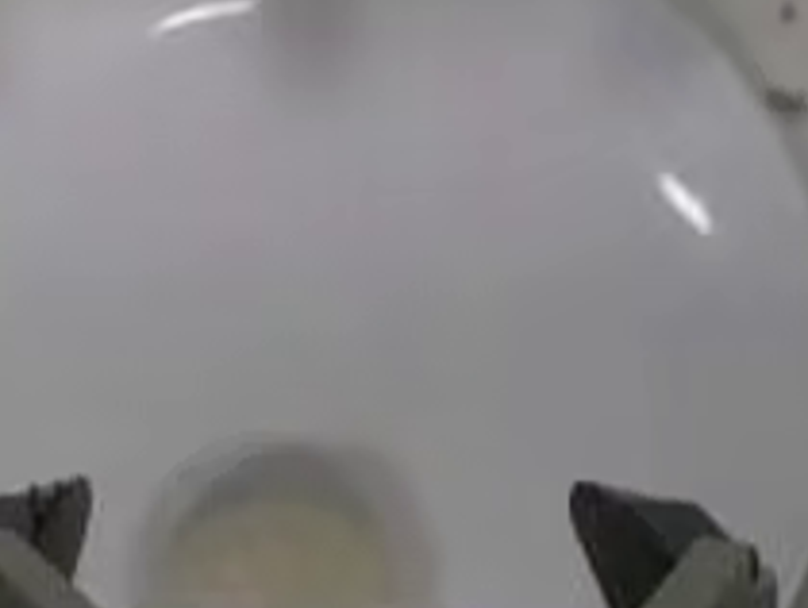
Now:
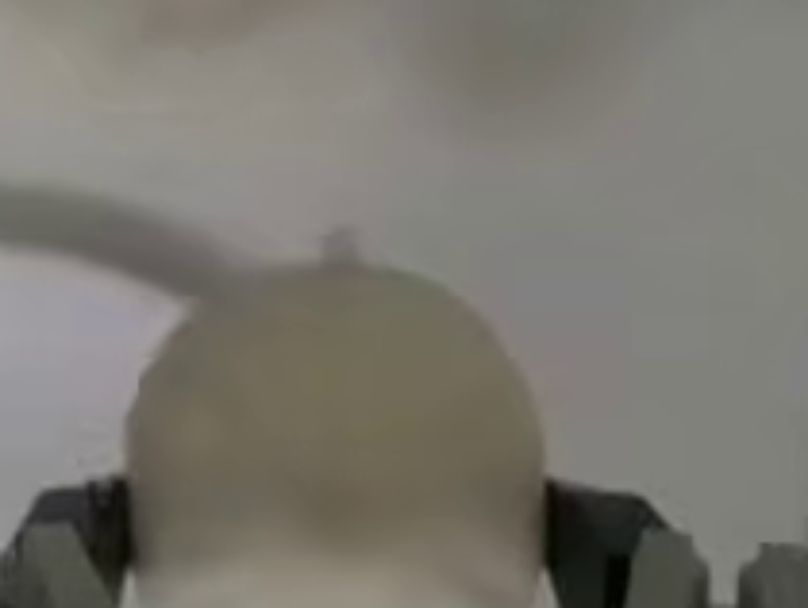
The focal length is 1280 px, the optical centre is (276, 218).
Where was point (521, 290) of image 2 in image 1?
out of view
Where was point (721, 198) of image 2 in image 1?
out of view
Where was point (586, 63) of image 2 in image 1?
out of view
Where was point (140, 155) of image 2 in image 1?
out of view
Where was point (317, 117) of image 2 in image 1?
out of view
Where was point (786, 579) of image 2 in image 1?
on the gripper
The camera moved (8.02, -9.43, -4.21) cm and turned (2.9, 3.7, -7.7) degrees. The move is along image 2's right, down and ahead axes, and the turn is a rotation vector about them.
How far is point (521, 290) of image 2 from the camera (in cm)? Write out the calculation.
Match in image 1: out of view, so can't triangulate
Depth by eye ≈ 47.1 cm
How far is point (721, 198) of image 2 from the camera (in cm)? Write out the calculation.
Match in image 1: out of view, so can't triangulate
Depth by eye ≈ 49.3 cm
